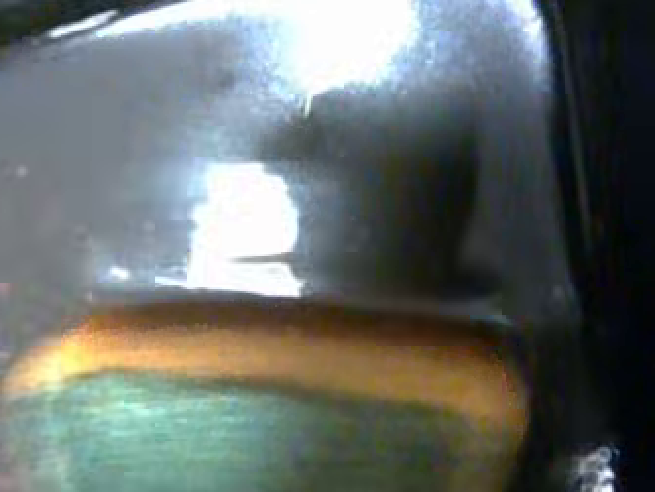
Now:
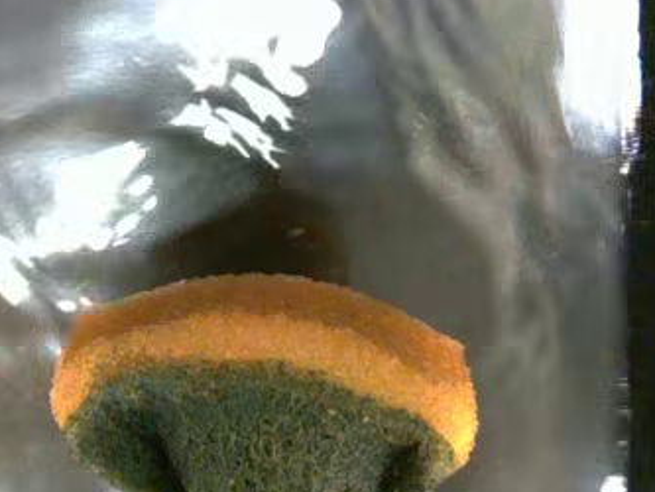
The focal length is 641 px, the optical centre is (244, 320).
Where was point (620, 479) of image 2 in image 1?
out of view
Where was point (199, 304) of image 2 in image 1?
moved
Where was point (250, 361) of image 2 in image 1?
moved
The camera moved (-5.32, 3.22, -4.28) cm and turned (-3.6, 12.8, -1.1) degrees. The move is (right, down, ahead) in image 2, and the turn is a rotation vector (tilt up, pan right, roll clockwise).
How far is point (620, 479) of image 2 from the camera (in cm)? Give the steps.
In image 1: out of view, so can't triangulate
Depth ~ 15.4 cm
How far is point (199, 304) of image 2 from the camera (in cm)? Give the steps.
In image 1: it moved, so can't triangulate
Depth ~ 8.0 cm
